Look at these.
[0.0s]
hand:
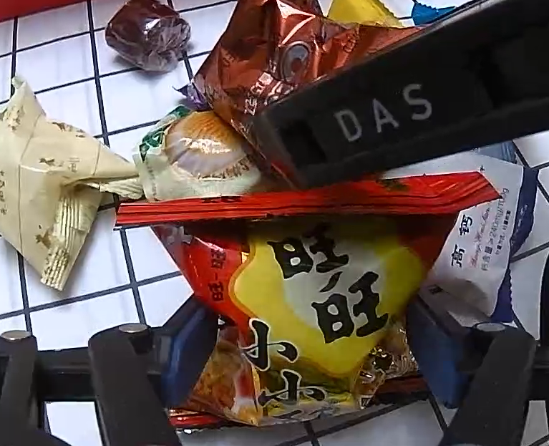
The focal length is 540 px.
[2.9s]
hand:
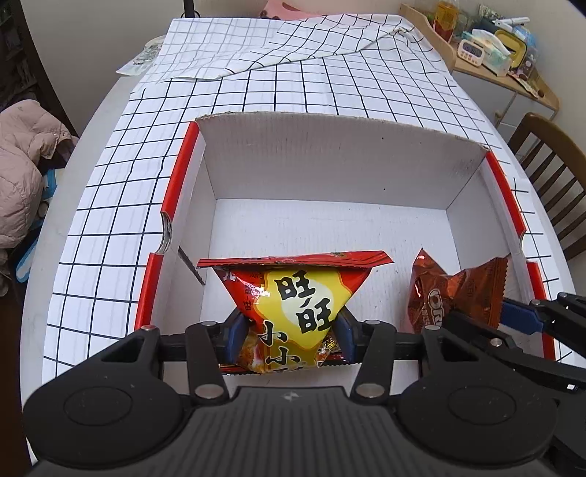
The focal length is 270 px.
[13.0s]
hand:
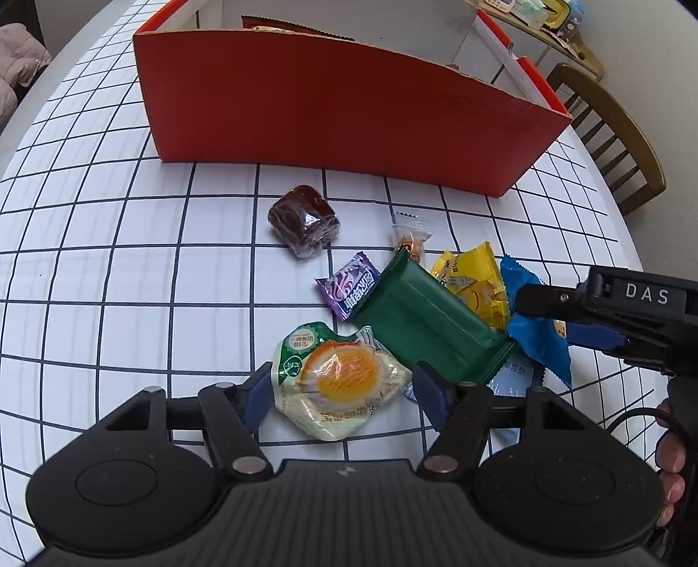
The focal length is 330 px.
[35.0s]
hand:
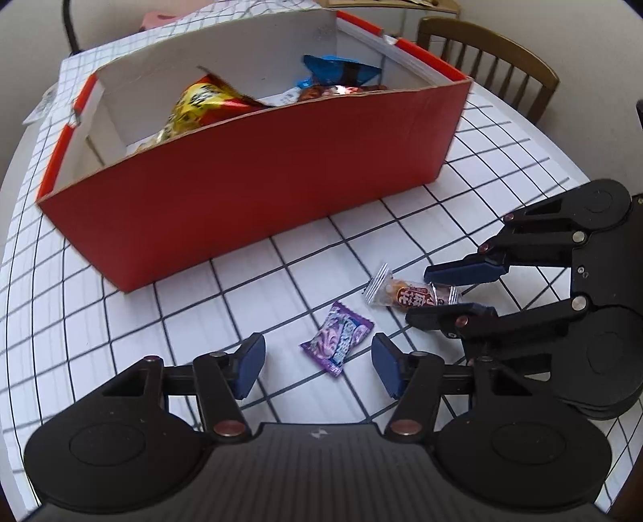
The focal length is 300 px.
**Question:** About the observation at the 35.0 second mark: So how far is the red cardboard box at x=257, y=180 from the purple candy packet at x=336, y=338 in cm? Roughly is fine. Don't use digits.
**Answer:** ten centimetres

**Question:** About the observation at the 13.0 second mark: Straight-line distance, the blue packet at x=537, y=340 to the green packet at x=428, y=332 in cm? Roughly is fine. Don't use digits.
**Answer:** seven centimetres

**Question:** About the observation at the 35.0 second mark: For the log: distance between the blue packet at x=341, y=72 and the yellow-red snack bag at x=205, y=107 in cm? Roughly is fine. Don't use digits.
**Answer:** twelve centimetres

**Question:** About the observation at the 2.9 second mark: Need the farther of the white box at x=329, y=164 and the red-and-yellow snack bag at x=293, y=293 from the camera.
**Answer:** the white box

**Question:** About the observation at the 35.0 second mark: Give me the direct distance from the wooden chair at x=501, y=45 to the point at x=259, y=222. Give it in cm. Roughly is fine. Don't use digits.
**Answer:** ninety-three centimetres

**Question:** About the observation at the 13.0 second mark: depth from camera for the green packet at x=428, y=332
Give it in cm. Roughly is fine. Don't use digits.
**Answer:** eighteen centimetres

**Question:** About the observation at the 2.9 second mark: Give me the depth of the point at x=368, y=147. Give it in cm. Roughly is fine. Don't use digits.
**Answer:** twenty-three centimetres

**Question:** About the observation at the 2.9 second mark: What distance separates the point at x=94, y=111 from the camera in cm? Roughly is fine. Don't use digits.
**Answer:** seventy-eight centimetres

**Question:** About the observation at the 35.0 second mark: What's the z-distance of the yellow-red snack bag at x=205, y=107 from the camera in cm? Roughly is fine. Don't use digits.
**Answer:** twenty centimetres

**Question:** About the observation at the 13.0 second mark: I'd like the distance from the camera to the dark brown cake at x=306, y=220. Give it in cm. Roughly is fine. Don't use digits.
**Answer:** eighteen centimetres

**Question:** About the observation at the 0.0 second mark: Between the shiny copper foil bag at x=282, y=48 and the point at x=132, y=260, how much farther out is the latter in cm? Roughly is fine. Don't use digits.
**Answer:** four centimetres

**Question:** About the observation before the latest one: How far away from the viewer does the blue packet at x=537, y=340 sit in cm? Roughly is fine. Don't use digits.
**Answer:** seventeen centimetres

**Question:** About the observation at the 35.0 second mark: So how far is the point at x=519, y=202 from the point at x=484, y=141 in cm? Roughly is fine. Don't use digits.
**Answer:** ten centimetres

